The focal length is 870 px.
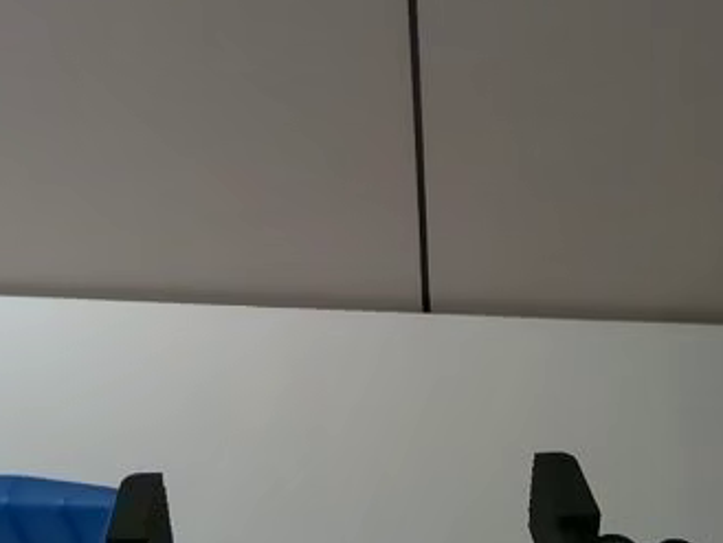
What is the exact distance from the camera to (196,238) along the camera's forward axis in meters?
0.517

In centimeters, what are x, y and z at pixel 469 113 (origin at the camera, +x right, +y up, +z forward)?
(5.4, 8.0, 43.8)

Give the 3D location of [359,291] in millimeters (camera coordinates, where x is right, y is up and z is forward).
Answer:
(-2, -12, 519)

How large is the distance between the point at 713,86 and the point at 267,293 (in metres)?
0.273

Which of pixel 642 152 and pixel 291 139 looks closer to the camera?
pixel 642 152

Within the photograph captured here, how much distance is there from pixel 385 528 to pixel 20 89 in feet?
1.008

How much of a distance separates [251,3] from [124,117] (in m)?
0.104

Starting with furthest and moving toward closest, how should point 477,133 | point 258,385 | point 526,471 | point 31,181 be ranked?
point 31,181, point 258,385, point 477,133, point 526,471

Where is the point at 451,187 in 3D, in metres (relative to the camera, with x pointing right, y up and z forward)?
(0.048, 0.045, 0.466)

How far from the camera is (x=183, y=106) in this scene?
1.521 feet

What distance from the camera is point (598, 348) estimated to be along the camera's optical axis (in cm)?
47.5

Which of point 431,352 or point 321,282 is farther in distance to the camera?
point 321,282

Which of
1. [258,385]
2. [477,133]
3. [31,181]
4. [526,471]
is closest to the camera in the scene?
[526,471]

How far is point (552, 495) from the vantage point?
0.532 ft

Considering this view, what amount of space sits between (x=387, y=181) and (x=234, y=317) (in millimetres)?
129

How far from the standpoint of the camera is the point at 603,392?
45.0 centimetres

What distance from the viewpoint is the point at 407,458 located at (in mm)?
425

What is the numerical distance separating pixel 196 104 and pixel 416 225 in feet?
0.449

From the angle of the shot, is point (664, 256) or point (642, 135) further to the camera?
point (664, 256)

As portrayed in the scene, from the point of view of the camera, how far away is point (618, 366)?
18.26 inches

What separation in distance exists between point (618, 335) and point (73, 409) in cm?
30.2

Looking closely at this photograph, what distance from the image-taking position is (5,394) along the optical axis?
482 mm

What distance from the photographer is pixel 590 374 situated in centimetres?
46.1
